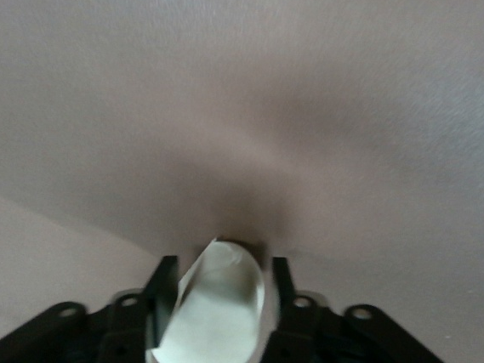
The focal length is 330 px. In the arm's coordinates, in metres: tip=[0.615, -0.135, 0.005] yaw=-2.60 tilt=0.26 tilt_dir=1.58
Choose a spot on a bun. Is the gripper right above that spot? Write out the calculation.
Bun: at (220, 303)
Where the gripper would land: (223, 287)
Offset right in the picture ≈ 0.005 m
Offset up in the picture ≈ 0.014 m, ignoring height (the point only appears below the landing spot because of the viewpoint)
Picture right, in the arm's axes = (cos(yaw), sin(yaw)) = (cos(-2.60), sin(-2.60)) = (-0.857, -0.516)
Picture up, in the arm's axes = (-sin(yaw), cos(yaw)) = (0.516, -0.857)
Move = offset right × picture right + offset up × picture up = 0.005 × (-0.857, -0.516) + 0.014 × (0.516, -0.857) = (0.003, -0.015) m
Goal = tip + move = (0.615, -0.135) + (0.003, -0.015) = (0.618, -0.150) m
Length of the move = √(0.003² + (-0.015)²) = 0.015 m
Lined up (within 0.02 m)? 0.015 < 0.02, so yes
